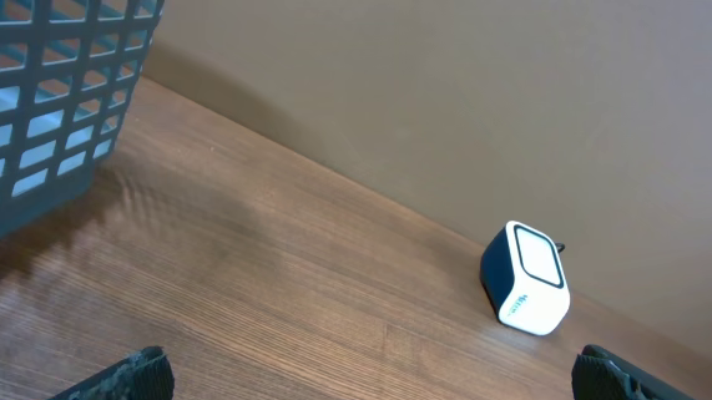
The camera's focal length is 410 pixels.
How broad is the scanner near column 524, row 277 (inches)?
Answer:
About 4.7 in, judging by the image.
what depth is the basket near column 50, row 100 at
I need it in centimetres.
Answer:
I'd say 22.2 cm.
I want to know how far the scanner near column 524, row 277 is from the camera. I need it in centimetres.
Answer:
47.7 cm or so.
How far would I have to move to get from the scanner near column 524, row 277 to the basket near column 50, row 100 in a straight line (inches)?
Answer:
About 18.0 in apart.
